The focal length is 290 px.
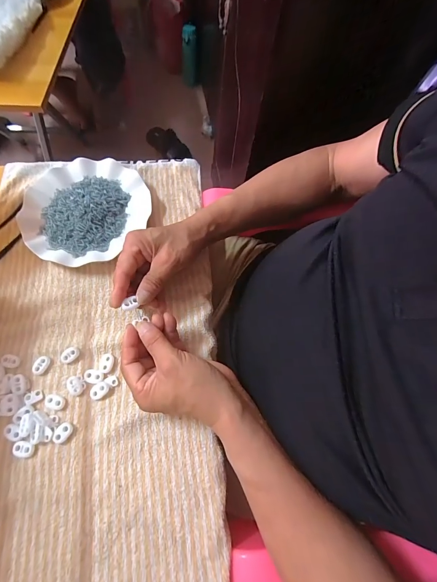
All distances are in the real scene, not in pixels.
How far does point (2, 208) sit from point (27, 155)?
993mm

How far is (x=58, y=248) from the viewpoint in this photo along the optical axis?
14.86 inches

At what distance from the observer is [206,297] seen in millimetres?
385

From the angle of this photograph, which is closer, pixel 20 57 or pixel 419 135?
pixel 419 135

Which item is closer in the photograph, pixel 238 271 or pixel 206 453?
pixel 206 453

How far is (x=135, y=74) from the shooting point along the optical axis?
45.63 inches

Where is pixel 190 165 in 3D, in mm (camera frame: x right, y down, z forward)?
(-49, -208, 469)

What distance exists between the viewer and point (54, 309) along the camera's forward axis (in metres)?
0.36

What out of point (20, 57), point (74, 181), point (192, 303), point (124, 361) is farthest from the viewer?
point (20, 57)

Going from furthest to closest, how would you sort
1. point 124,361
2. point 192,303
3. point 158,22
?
point 158,22
point 192,303
point 124,361

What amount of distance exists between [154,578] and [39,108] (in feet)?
2.41

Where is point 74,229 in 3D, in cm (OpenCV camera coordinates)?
(-20.0, -8.6, 38.3)

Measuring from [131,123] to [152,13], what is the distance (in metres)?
0.46

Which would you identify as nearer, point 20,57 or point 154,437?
point 154,437

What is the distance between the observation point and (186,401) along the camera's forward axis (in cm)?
27.6

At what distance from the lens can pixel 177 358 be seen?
28.0cm

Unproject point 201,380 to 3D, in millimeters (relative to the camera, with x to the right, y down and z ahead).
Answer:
(-18, 82, 275)

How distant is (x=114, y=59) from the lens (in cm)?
108.6

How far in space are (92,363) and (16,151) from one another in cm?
124.5

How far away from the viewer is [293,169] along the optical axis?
1.303 ft

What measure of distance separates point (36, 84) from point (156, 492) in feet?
2.36

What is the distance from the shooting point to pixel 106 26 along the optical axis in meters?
1.03

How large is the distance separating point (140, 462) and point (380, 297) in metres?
0.28
